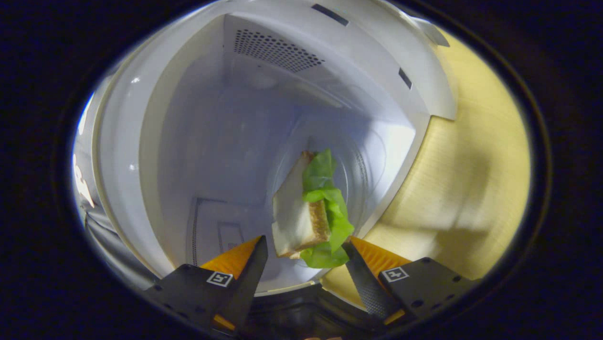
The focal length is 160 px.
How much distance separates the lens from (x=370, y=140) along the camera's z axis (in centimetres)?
15.4

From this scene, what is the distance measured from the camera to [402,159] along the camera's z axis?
4.96 inches

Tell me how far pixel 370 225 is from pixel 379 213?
21mm

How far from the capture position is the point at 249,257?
0.305 ft

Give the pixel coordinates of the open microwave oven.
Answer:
[187,142]

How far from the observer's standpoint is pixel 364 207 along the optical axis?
15.0cm

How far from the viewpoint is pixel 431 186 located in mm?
128

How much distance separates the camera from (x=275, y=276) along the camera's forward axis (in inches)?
6.53

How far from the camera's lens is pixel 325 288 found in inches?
7.68

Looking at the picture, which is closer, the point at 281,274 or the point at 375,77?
the point at 375,77

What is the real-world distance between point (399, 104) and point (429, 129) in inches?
3.80

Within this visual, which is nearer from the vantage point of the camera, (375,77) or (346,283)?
(375,77)

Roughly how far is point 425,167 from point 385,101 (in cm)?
10.9

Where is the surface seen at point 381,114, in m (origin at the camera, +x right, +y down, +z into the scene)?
(0.077, -0.062, 0.124)

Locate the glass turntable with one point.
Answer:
(366,166)

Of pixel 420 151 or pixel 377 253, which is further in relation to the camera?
pixel 420 151

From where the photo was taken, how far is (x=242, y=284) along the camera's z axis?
0.201ft

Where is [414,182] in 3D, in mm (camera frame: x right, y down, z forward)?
(136, 16, 147)

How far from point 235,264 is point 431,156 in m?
0.230
